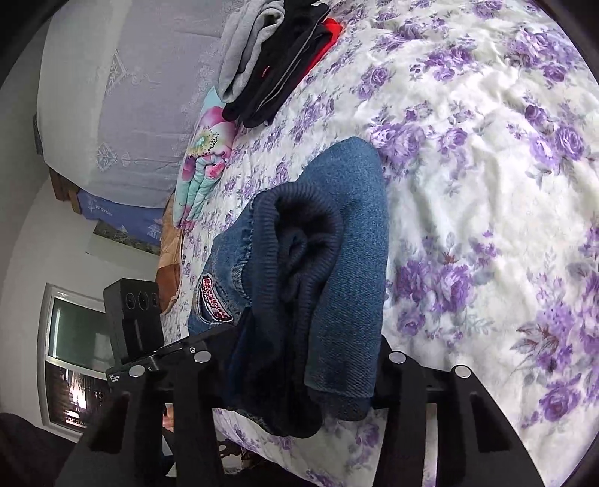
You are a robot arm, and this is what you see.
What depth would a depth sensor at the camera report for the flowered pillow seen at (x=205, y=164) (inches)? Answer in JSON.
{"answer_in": 20.3}

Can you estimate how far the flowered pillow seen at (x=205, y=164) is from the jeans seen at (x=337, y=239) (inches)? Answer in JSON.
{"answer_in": 21.4}

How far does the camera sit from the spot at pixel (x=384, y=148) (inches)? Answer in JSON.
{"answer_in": 5.3}

